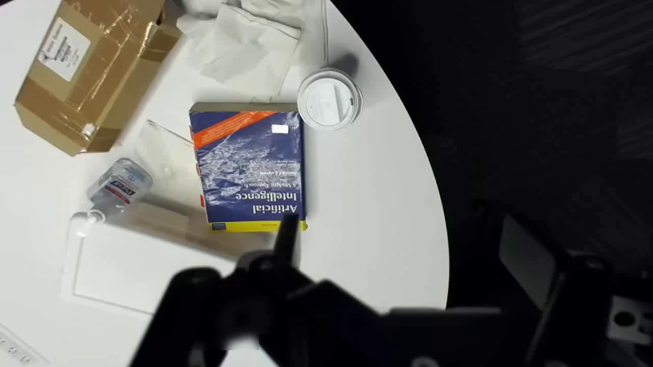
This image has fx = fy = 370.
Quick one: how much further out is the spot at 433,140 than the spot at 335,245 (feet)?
2.5 feet.
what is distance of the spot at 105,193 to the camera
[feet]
2.0 feet.
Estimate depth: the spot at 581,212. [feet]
5.7 feet.
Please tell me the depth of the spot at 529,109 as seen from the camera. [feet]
4.9 feet.
